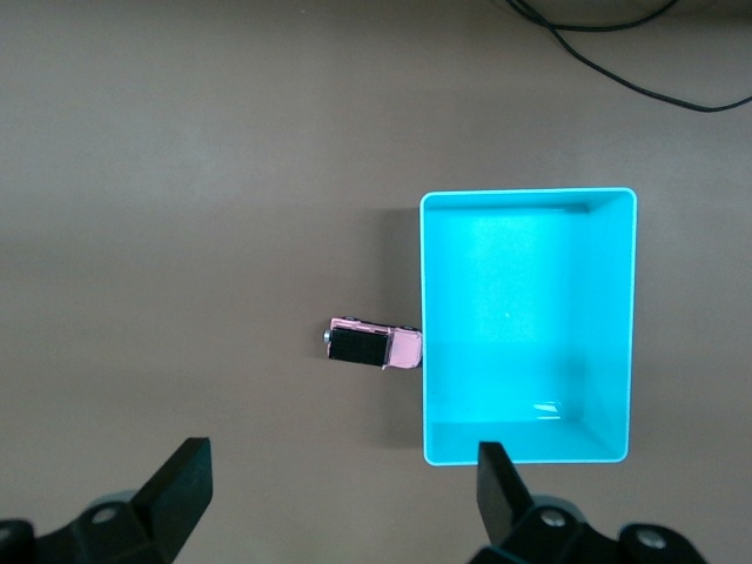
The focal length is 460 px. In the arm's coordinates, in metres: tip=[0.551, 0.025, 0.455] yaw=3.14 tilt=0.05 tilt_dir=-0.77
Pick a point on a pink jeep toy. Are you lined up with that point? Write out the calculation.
Pink jeep toy: pixel (370, 347)
Where the gripper would land: (380, 300)
Gap right in the picture: about -0.012 m
Gap up in the picture: about -0.054 m
Picture right, in the arm's axes = (cos(yaw), sin(yaw)) = (cos(3.14), sin(3.14)) = (-1.000, 0.002)
Picture up, in the arm's axes = (-sin(yaw), cos(yaw)) = (-0.002, -1.000)
Move = gap right * picture right + gap up * picture up = -0.012 * (-1.000, 0.002) + (-0.054) * (-0.002, -1.000) = (0.012, 0.054) m
New position = tip + move = (0.551, 0.025) + (0.012, 0.054) = (0.563, 0.079) m
Length of the move = sqrt(0.012^2 + 0.054^2) = 0.055 m
Lined up (within 0.02 m)? 0.055 >= 0.02, so no
